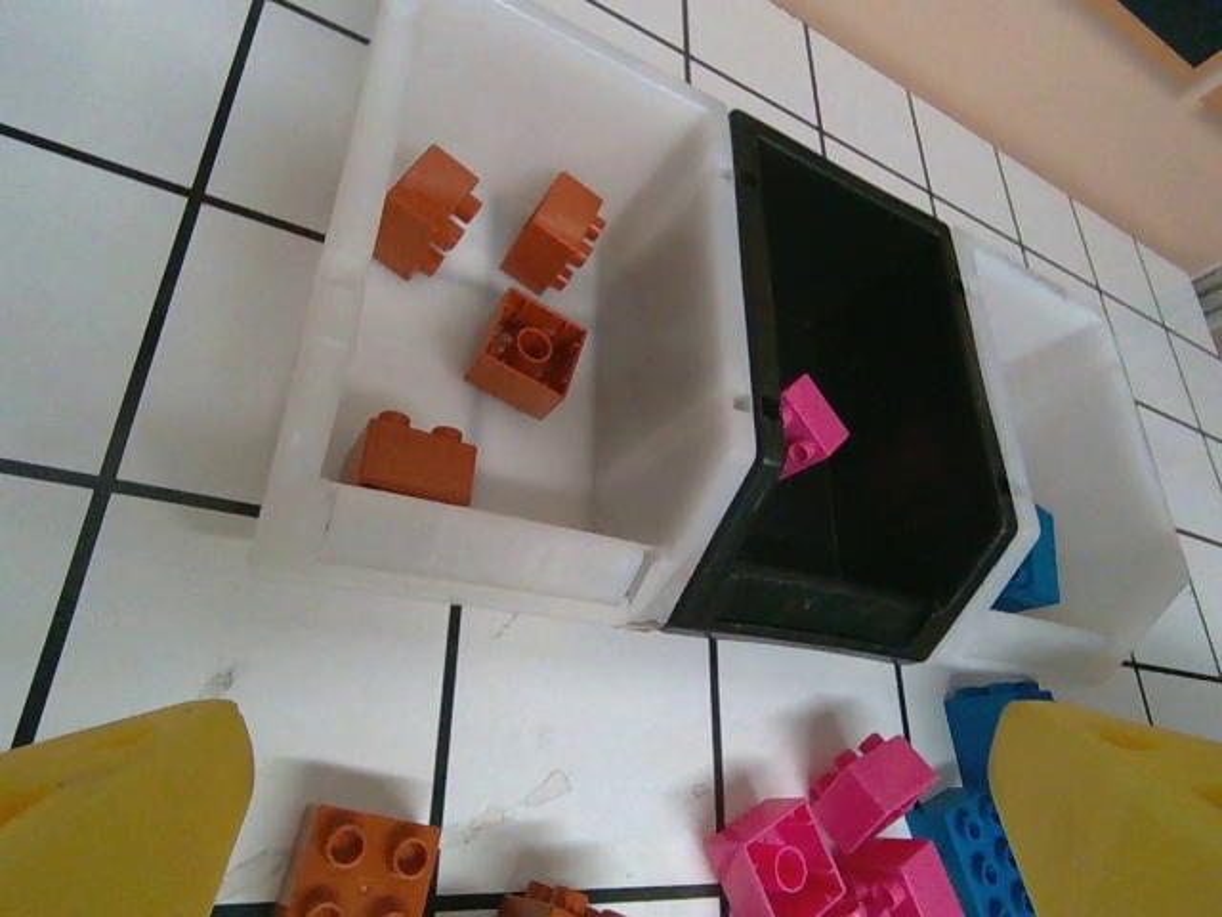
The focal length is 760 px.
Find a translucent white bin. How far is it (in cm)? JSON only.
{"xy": [600, 501], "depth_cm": 26.8}
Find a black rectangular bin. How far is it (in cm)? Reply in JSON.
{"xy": [863, 553], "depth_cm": 31.5}
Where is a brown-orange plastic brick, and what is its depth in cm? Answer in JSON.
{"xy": [358, 864], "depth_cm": 17.9}
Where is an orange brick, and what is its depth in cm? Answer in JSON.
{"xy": [405, 459], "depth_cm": 20.8}
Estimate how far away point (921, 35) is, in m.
0.514
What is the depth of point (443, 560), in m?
0.201
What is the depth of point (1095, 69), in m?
0.538
